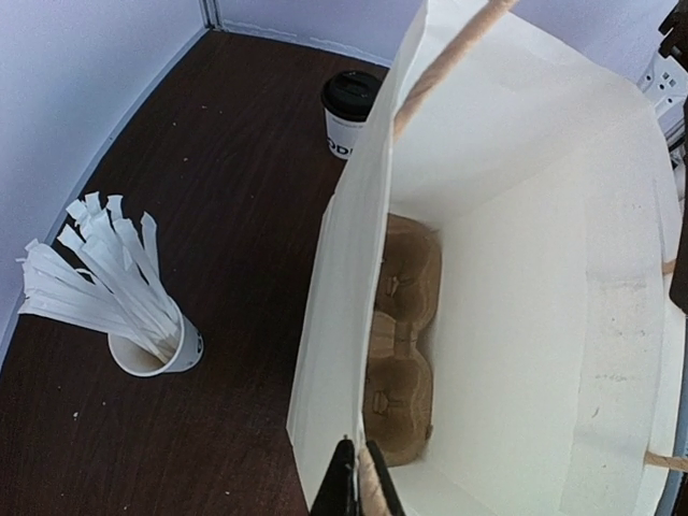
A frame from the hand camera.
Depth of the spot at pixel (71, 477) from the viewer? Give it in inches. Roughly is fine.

13 inches.

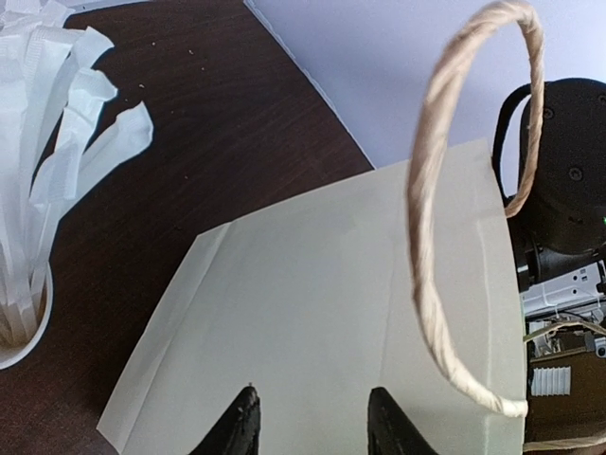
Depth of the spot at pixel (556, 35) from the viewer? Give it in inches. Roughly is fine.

14 inches.

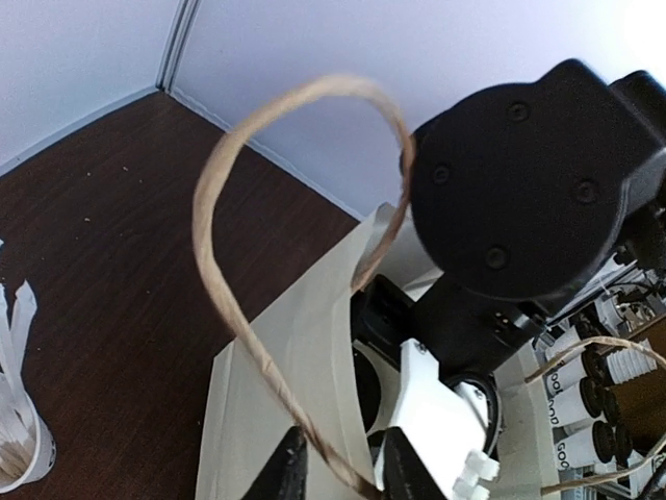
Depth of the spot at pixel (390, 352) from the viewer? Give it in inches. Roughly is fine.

6 inches.

